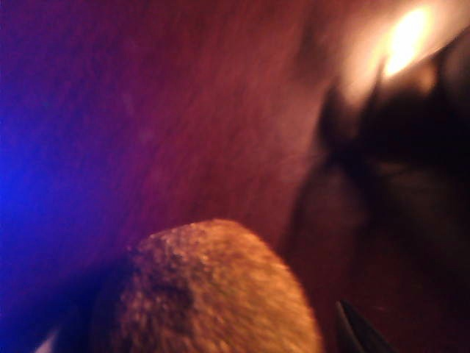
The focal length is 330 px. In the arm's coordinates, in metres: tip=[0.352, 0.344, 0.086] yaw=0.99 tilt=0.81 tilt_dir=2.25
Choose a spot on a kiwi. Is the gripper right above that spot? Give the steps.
Kiwi: pixel (213, 290)
Where the gripper would land: (208, 305)
Error right in the picture ≈ 0.002 m
Error up in the picture ≈ 0.004 m
Picture right, in the arm's axes = (cos(yaw), sin(yaw)) = (cos(0.99), sin(0.99)) = (0.549, 0.836)
Picture up, in the arm's axes = (-sin(yaw), cos(yaw)) = (-0.836, 0.549)
Move = error right × picture right + error up × picture up = 0.002 × (0.549, 0.836) + 0.004 × (-0.836, 0.549) = (-0.002, 0.004) m
Goal = tip + move = (0.352, 0.344) + (-0.002, 0.004) = (0.350, 0.348) m
Distance to move = √((-0.002)² + 0.004²) = 0.004 m
Lined up (within 0.02 m)? 0.004 < 0.02, so yes
